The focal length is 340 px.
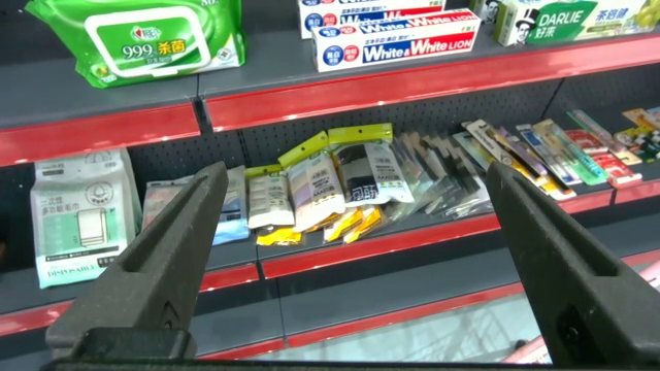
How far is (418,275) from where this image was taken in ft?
3.454

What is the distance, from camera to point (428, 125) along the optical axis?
908 mm

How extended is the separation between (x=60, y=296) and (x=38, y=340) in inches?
17.34

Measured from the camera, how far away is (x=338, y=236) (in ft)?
2.372

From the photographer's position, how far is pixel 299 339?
0.990 metres

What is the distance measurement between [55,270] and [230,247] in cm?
34.1

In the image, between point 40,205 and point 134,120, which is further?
point 40,205

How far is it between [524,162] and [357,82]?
0.605 metres

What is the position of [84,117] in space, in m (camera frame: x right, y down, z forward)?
(-0.276, -0.077, 0.388)

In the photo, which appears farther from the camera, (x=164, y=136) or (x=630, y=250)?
(x=630, y=250)

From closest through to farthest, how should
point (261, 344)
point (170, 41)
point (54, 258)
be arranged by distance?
point (170, 41)
point (54, 258)
point (261, 344)

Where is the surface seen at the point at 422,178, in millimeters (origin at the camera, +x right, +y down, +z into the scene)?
(215, -14, 769)

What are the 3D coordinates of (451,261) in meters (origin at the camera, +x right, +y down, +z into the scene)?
(0.393, 0.241, 1.074)

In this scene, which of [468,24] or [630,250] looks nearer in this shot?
[468,24]

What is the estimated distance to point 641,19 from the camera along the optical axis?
18.49 inches

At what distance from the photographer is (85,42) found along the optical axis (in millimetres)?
376

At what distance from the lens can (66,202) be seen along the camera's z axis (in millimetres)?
690

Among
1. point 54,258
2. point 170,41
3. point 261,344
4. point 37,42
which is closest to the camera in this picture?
point 170,41

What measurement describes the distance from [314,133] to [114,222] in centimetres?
47.0

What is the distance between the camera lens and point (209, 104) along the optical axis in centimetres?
40.1

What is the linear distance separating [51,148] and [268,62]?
27.6 cm

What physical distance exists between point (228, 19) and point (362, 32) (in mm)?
156

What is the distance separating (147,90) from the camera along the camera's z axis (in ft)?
1.362
